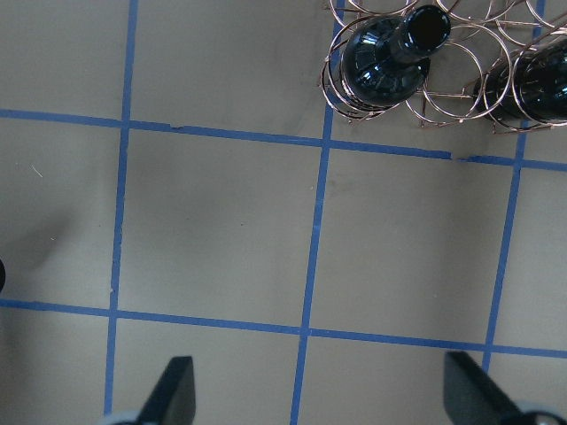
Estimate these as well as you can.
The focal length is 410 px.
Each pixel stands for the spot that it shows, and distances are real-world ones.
Q: What is the Euclidean distance between the spot at <124, 222> and the spot at <78, 137>?
A: 116 mm
Q: In terms of distance to the camera, which is greater: the spot at <503, 123> or the spot at <420, 339>?
A: the spot at <420, 339>
Q: Find the real distance, not the image one, between the spot at <420, 339> and the spot at <234, 241>.
A: 270 mm
Q: Camera distance of the spot at <234, 241>?
A: 511 mm
Q: need distance the spot at <435, 69> to the spot at <503, 123>
A: 102 mm
Q: How far away from the viewer does the spot at <80, 356> sit?
A: 527 mm
Q: Is the spot at <124, 222> less than 1000 mm from the camera? Answer yes or no.
A: yes
